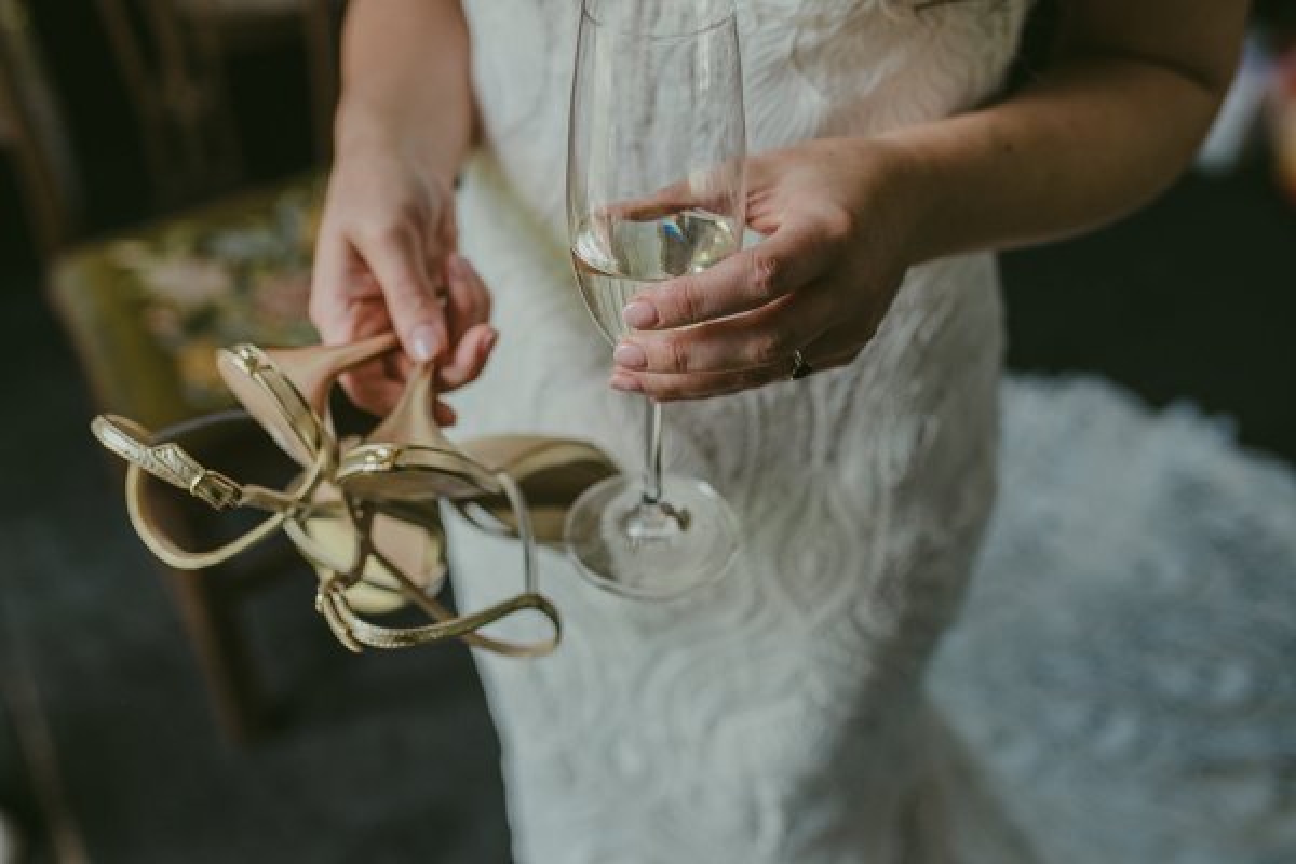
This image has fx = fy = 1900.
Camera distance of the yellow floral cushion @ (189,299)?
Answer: Around 1.50 meters
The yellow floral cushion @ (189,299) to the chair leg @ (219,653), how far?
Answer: Around 0.28 meters
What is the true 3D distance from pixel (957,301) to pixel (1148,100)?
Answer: Around 0.14 meters
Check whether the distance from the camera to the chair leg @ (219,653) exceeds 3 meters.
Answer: Nope
